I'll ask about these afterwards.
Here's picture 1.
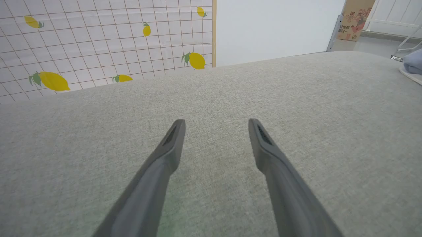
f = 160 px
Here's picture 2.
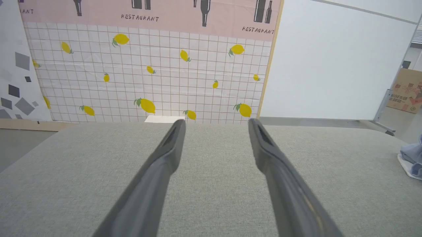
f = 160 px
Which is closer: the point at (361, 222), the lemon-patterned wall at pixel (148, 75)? the point at (361, 222)
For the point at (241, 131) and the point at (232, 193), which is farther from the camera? the point at (241, 131)
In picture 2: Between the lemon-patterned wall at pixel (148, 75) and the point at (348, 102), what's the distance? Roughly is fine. around 1.43 meters
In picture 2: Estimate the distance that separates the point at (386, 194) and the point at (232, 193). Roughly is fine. around 0.29 meters
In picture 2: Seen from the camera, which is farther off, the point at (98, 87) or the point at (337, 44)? the point at (337, 44)
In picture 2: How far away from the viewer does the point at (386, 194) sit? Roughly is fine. around 0.27 meters
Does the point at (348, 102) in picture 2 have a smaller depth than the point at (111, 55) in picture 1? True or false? false
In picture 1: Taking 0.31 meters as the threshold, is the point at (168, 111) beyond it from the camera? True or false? false
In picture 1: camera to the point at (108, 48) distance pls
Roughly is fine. around 0.60 meters
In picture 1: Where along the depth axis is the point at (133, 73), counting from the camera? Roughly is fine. around 0.69 meters
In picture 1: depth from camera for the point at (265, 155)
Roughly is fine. around 0.08 meters
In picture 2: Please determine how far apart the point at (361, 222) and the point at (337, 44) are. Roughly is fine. around 1.16 meters
